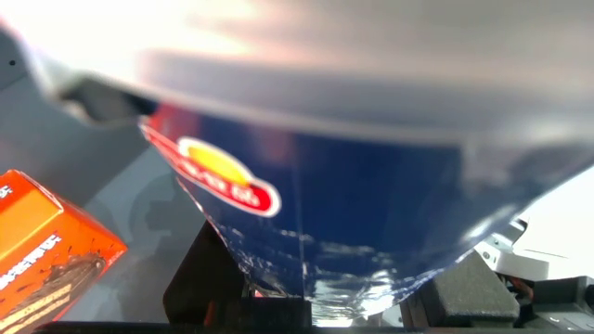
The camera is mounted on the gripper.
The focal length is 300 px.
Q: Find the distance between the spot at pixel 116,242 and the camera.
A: 22.3 centimetres
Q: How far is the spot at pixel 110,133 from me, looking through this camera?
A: 29.5 centimetres
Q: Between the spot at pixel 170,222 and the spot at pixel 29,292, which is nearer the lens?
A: the spot at pixel 29,292
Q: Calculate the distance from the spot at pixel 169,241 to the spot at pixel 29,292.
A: 10.1 centimetres
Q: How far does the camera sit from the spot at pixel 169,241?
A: 26.0 centimetres
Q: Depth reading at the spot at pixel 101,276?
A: 23.8 centimetres
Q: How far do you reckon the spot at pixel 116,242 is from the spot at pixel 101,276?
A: 4.0 centimetres
